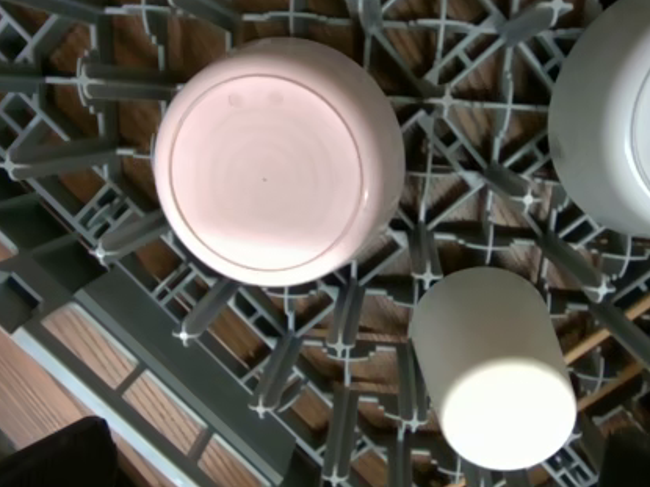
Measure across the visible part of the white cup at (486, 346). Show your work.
Physical span ≈ 10.0 cm
Edge pixels: (461, 271), (527, 467)
Span in the image = √((527 - 461)² + (467 - 271)²) = 207 px
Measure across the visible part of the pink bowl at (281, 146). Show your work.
Physical span ≈ 9.5 cm
Edge pixels: (224, 58), (335, 269)
Span in the image = √((335 - 224)² + (269 - 58)²) = 238 px
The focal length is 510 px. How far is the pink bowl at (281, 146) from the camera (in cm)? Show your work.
Depth = focal length · physical span / span in the image = 510 · 9.5 / 238 = 20.4 cm
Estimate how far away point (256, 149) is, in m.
0.204
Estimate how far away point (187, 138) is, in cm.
20.4
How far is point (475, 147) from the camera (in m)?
0.279
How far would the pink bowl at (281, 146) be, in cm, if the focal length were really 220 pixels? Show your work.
Depth = focal length · physical span / span in the image = 220 · 9.5 / 238 = 8.8 cm
